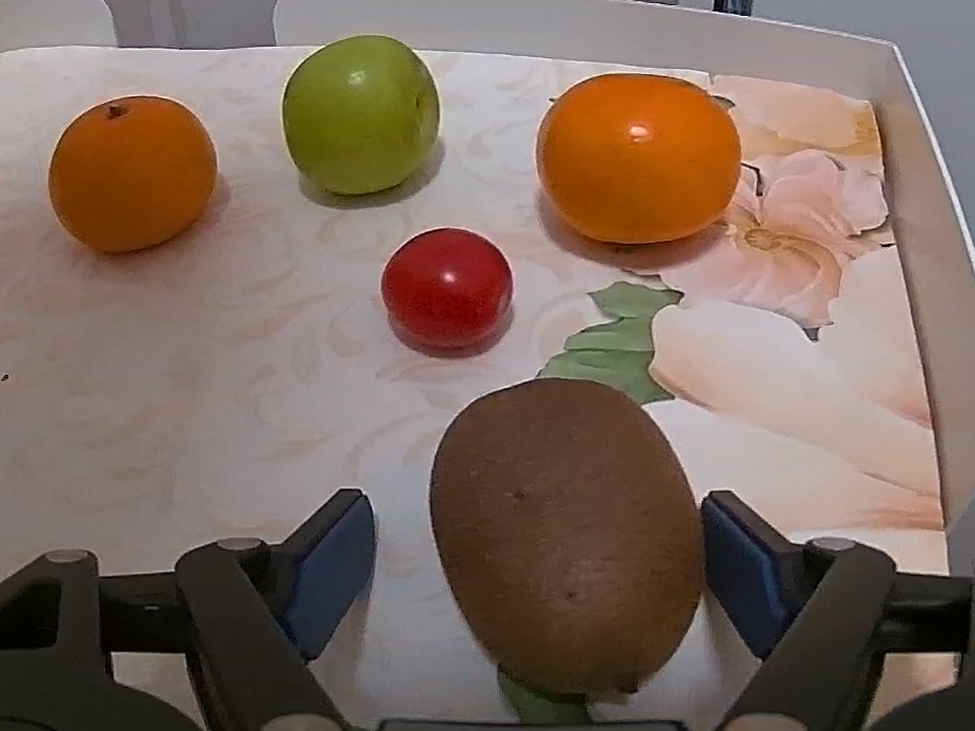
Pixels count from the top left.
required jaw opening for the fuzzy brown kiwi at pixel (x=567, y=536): 43 millimetres
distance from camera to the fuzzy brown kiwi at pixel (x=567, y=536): 114 millimetres
